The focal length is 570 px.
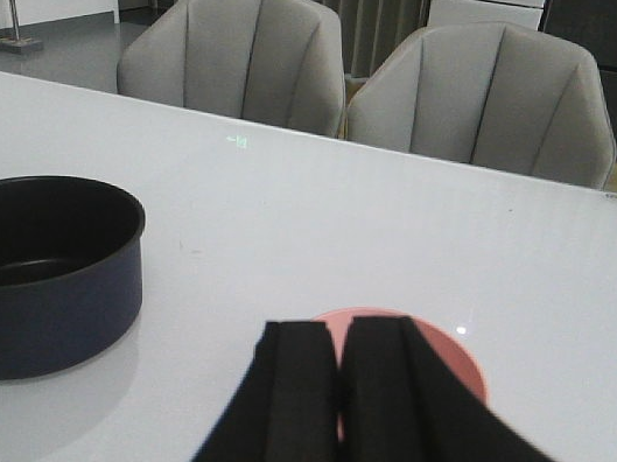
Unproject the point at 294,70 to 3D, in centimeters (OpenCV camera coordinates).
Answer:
(-2.8, -32.4, 114.6)

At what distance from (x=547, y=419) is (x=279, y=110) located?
2.889ft

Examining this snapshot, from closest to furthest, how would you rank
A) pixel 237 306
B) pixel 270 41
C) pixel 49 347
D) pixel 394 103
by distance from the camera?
pixel 49 347 → pixel 237 306 → pixel 394 103 → pixel 270 41

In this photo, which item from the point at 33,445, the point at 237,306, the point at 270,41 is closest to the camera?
the point at 33,445

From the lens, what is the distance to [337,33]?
1129 mm

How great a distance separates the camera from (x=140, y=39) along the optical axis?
46.04 inches

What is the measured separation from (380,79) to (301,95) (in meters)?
0.164

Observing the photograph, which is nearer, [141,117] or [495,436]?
[495,436]

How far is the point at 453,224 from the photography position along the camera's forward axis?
0.688 m

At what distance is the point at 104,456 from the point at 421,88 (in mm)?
894

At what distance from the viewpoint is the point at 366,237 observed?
64.5 centimetres

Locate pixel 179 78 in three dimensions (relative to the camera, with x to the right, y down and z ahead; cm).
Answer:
(-27.1, -32.0, 120.5)

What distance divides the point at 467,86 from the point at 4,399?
931 mm

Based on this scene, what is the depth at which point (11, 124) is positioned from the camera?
0.860 m

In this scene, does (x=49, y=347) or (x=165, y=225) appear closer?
(x=49, y=347)

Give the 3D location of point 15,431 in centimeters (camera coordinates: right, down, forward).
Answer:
(-19.0, 12.9, 38.9)

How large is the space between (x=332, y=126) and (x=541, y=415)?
0.734 metres

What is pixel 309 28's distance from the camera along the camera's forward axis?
44.46 inches

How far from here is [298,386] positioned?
0.301 feet

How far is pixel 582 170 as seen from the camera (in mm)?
946

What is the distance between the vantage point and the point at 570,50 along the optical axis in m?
1.013

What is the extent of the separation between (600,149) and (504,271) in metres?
0.452

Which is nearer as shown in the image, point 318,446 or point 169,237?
point 318,446
